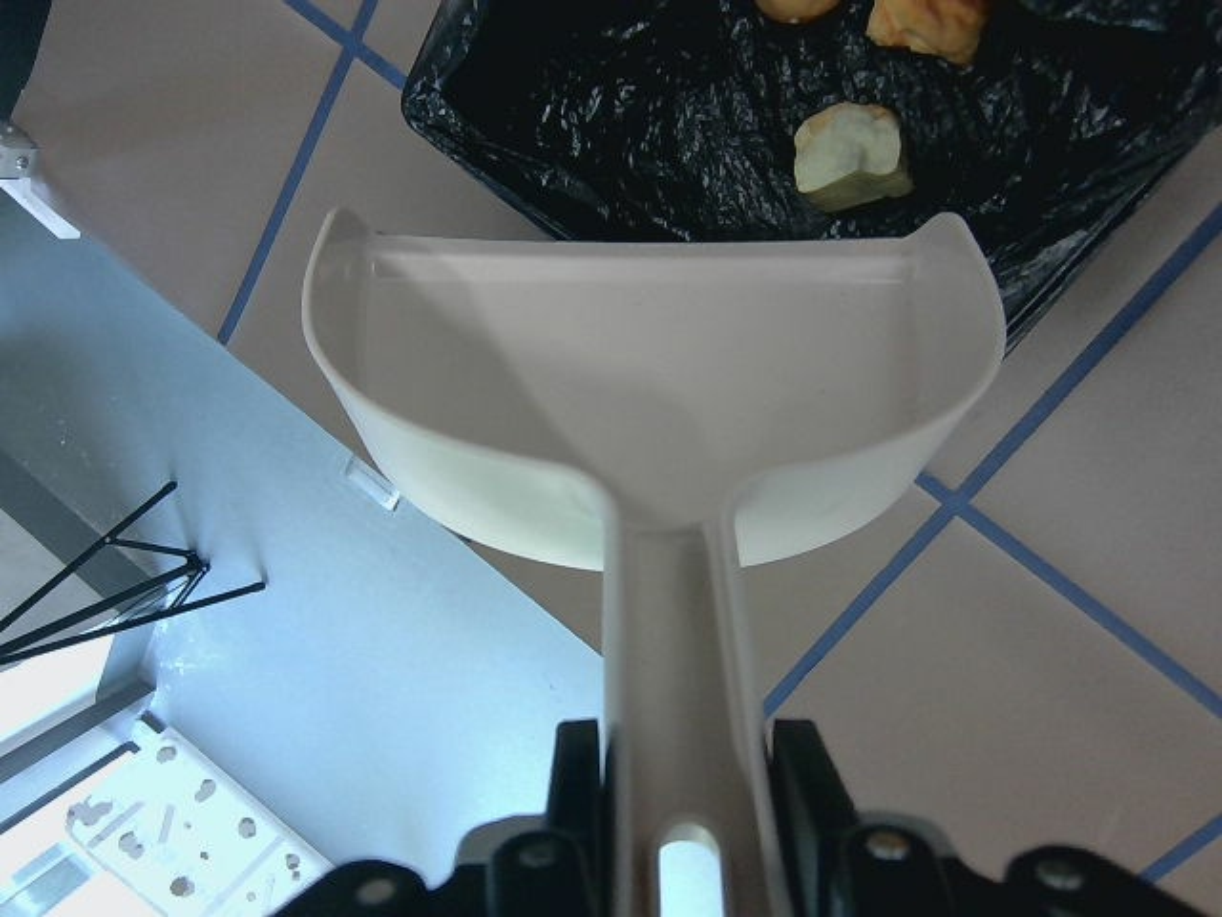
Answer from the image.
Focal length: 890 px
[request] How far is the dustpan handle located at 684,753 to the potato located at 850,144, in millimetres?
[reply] 393 mm
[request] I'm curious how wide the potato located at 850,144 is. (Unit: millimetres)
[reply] 54 mm
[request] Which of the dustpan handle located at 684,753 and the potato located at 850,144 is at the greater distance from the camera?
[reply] The potato
